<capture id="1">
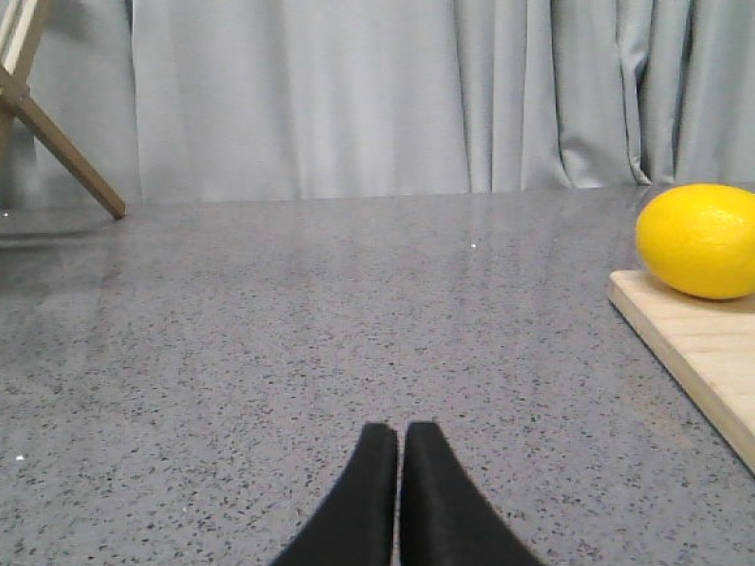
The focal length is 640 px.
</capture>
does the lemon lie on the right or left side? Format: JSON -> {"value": "right"}
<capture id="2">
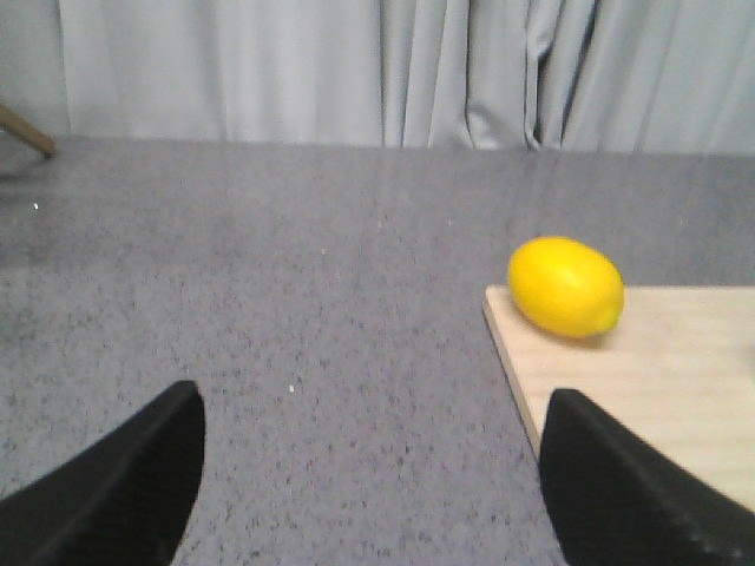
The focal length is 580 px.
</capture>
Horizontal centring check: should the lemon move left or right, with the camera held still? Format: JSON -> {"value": "left"}
